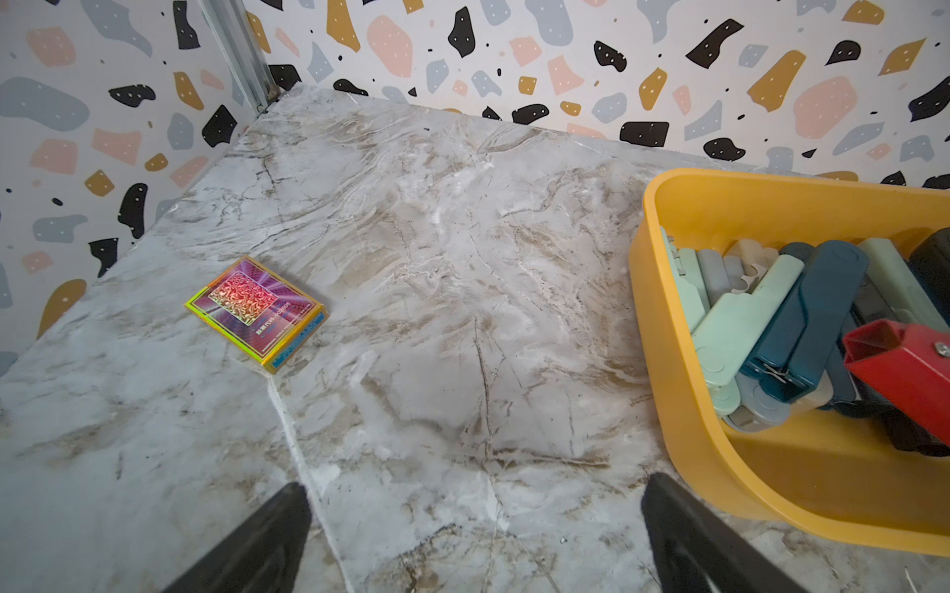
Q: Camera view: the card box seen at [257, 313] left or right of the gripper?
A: Left.
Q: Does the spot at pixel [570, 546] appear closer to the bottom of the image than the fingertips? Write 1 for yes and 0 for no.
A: 1.
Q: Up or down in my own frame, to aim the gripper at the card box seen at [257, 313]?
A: Down.
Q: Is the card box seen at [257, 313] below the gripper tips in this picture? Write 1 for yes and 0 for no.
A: 0.
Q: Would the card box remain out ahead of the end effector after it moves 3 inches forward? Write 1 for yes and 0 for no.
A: 1
